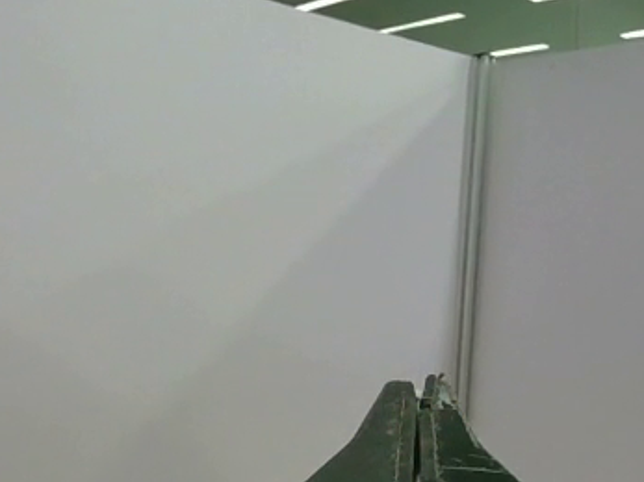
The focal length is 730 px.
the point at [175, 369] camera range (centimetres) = 95
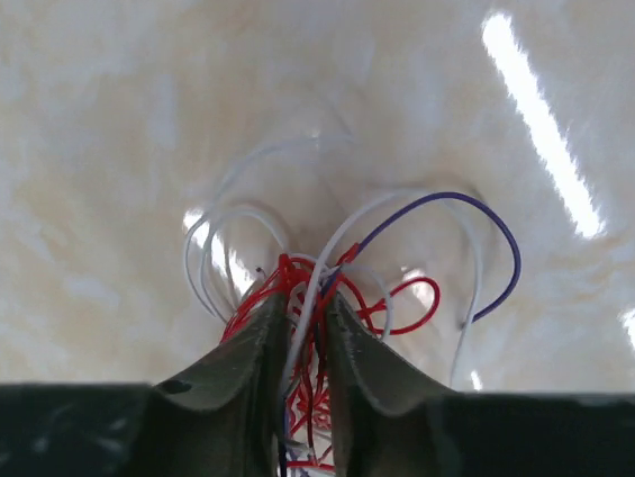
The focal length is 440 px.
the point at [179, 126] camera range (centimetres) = 15
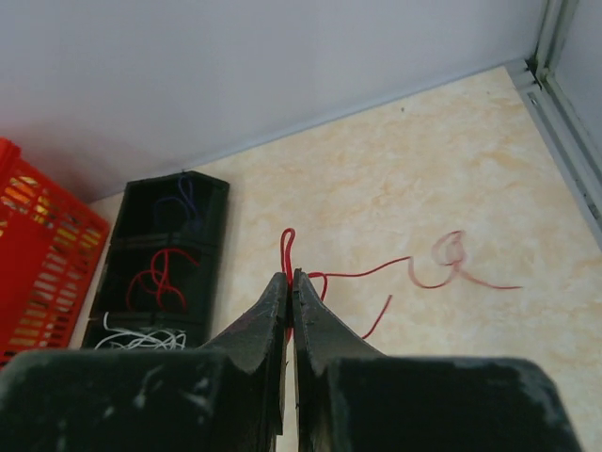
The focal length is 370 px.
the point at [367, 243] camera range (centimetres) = 53
